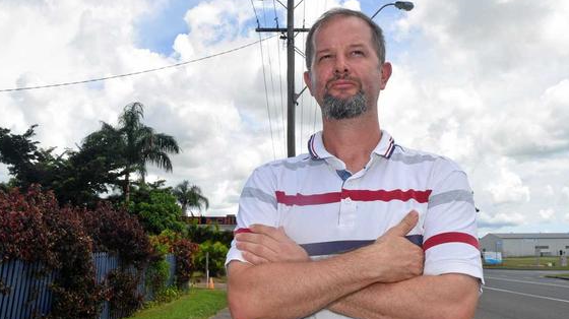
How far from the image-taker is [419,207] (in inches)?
99.8

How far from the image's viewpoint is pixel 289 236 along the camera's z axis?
2604 mm

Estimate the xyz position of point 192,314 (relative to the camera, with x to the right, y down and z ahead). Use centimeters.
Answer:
(-237, 399, 1538)

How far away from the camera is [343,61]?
110 inches

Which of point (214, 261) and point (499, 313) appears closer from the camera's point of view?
point (499, 313)

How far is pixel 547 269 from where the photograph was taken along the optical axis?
5107 cm

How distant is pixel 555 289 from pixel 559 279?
9913mm

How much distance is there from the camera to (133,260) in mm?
15370

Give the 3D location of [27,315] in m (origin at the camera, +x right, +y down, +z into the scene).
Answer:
(-4.03, 2.45, 9.31)

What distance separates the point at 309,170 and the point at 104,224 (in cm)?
1274

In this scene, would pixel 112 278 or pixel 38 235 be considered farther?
pixel 112 278

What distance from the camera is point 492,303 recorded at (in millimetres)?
18181

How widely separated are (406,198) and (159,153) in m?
39.5

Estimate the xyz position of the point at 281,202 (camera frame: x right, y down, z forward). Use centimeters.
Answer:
(-1, 20, 271)

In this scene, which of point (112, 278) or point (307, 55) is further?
point (112, 278)

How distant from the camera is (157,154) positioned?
40874 millimetres

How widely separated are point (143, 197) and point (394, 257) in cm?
3642

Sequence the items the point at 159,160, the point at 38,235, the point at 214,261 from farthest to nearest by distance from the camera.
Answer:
the point at 159,160 > the point at 214,261 > the point at 38,235

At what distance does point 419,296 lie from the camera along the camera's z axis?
93.7 inches

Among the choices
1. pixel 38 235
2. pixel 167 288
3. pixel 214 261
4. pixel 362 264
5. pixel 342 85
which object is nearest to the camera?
pixel 362 264

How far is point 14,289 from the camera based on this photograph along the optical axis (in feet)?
29.0

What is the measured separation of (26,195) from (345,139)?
867cm

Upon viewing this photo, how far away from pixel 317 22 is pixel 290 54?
16013 mm
